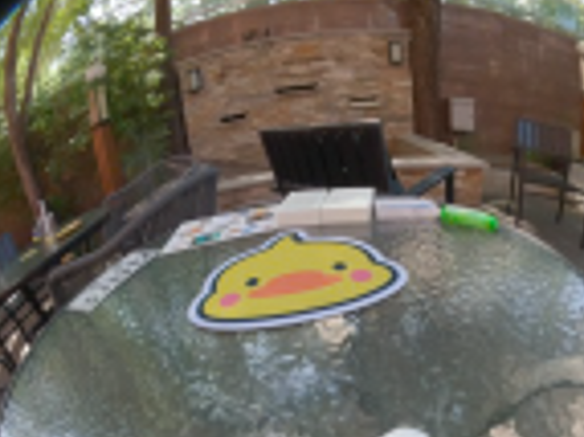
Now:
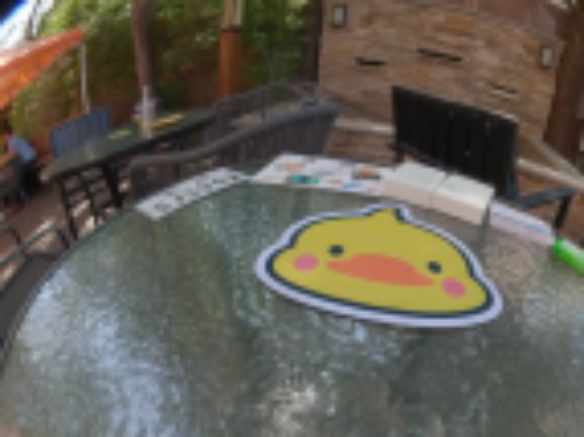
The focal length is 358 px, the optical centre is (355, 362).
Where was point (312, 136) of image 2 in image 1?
[202, 203]
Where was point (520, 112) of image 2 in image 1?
[386, 115]
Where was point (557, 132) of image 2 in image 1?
[427, 122]
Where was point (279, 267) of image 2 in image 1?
[209, 310]
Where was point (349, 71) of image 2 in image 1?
[217, 132]
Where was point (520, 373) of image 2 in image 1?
[442, 318]
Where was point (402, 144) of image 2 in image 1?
[284, 184]
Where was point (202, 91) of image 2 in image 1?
[88, 195]
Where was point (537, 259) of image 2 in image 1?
[428, 231]
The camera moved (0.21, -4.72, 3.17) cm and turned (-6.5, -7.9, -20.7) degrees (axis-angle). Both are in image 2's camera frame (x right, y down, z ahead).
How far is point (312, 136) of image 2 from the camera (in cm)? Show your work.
Match in image 1: (202, 203)
Lens distortion: too large to triangulate
Depth ≈ 80.5 cm
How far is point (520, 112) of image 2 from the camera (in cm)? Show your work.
Match in image 1: (386, 115)
Lens distortion: too large to triangulate
Depth ≈ 285.4 cm
